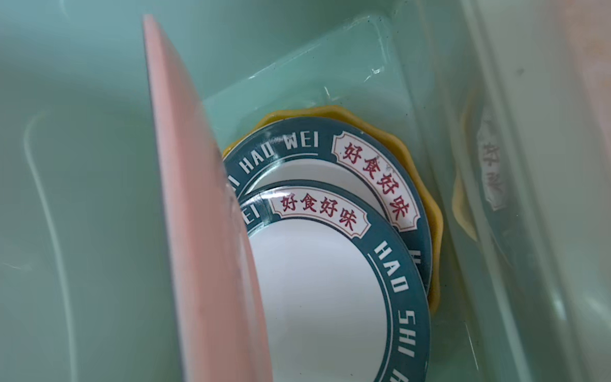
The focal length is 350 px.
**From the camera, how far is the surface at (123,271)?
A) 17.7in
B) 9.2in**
B)

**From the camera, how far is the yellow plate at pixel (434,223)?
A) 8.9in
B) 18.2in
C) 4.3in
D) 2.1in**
A)

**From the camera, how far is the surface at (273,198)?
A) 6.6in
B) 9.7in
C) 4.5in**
B)

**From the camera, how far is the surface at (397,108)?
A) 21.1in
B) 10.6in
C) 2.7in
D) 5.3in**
B)

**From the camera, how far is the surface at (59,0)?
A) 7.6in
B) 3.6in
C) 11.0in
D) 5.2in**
A)

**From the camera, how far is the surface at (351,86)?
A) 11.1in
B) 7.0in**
A)

